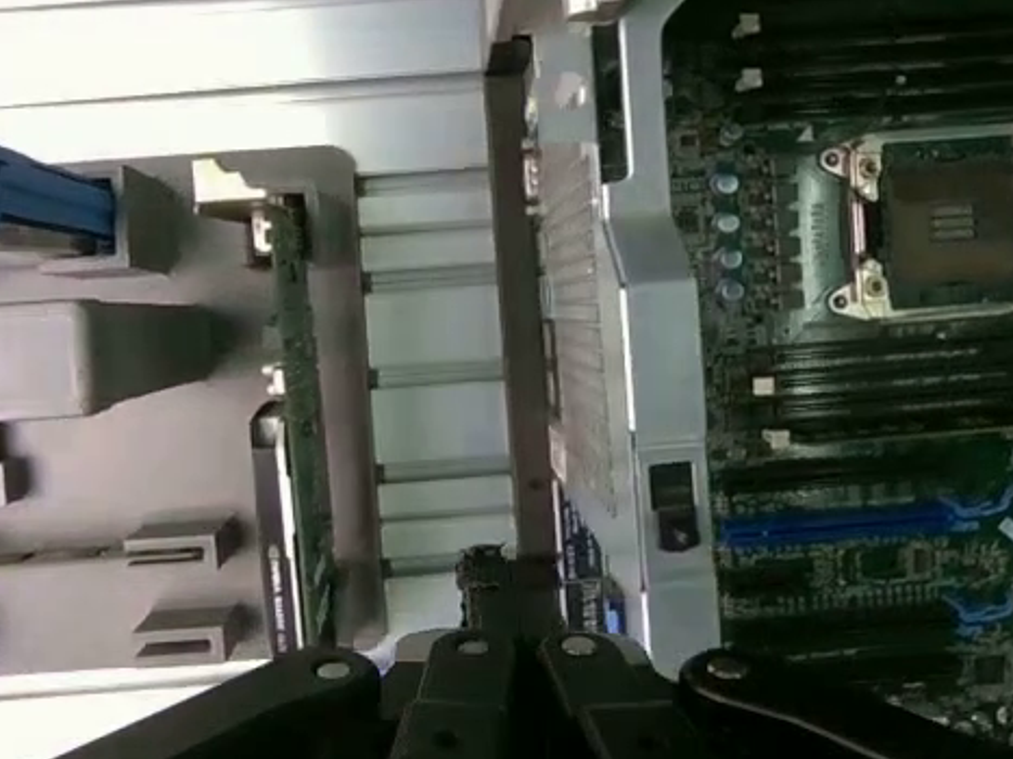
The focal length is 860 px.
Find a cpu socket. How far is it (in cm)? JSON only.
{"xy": [953, 202], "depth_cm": 33.6}
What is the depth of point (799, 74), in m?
0.333
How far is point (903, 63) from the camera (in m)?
0.335
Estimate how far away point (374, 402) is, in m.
0.356
